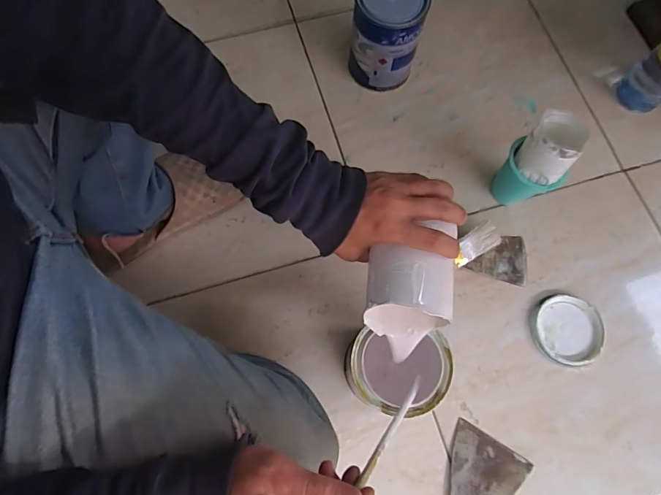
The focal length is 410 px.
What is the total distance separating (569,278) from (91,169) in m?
0.615

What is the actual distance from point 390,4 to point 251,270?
15.61 inches

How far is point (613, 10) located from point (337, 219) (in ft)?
2.495

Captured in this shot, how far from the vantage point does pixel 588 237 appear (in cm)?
57.5

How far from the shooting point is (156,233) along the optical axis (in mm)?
541

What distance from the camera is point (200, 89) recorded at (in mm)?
285

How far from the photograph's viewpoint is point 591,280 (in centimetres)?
56.1

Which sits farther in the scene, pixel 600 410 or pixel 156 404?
pixel 600 410

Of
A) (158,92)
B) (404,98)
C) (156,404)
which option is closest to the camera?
(158,92)

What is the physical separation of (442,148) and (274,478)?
1.669 feet

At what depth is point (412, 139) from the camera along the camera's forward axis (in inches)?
24.54

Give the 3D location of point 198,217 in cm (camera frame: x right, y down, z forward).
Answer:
(-17.9, -4.0, 55.1)

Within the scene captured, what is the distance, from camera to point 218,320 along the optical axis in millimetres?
533

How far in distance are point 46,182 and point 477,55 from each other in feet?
2.118

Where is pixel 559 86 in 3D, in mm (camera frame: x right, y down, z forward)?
(372, -262, 660)

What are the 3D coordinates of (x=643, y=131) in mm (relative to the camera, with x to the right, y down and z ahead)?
(503, -188, 654)

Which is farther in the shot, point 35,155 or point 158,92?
point 35,155

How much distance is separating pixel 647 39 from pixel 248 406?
0.870 metres

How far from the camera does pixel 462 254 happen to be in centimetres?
54.7

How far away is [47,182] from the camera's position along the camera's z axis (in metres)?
0.364

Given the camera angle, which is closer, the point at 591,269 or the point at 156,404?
the point at 156,404

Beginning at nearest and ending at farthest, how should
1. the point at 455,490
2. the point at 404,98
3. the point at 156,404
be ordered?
1. the point at 156,404
2. the point at 455,490
3. the point at 404,98

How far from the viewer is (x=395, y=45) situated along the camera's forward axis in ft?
1.796
